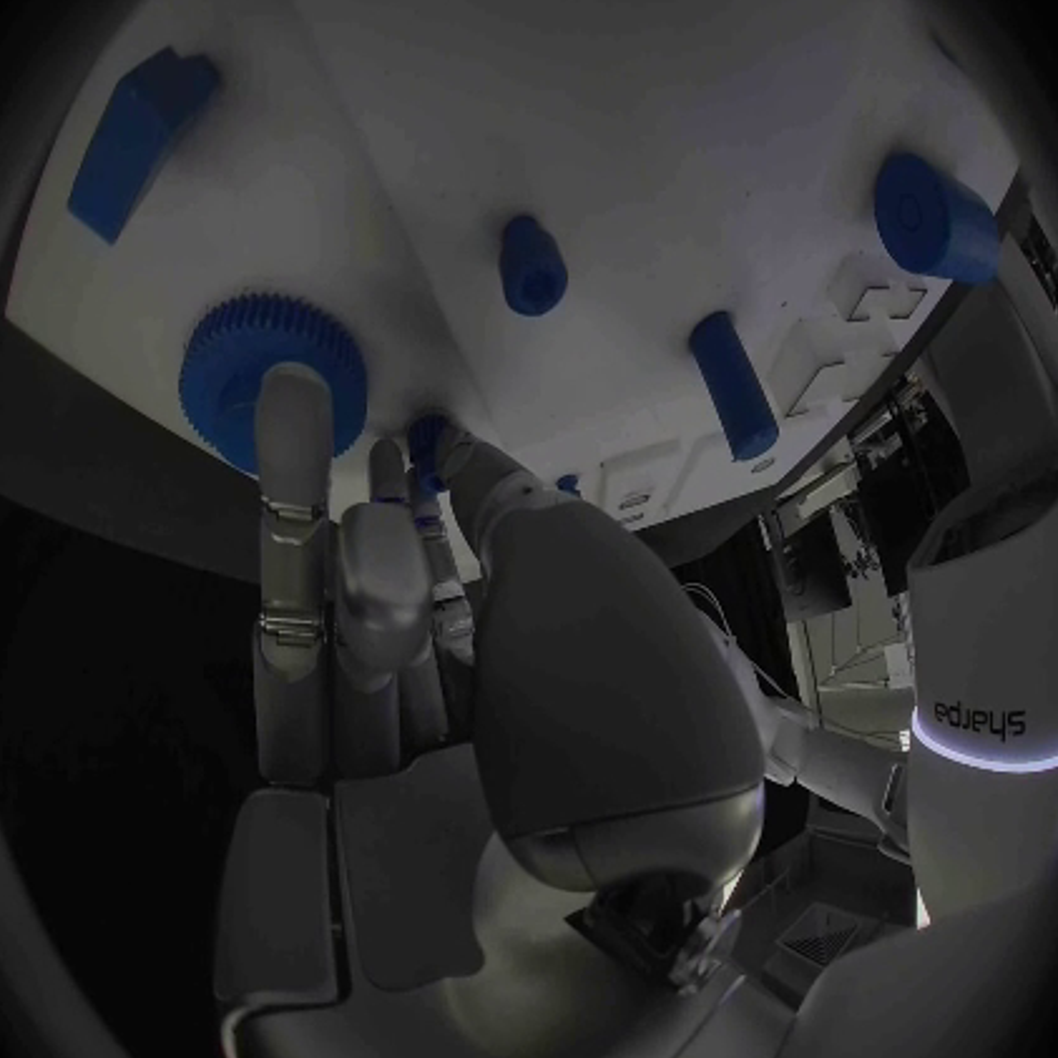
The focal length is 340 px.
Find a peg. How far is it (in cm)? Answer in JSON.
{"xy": [531, 265], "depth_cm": 5.6}
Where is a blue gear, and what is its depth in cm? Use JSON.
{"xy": [232, 365], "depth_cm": 6.9}
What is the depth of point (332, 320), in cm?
8.3
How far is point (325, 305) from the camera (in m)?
0.078
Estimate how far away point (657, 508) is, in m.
0.279
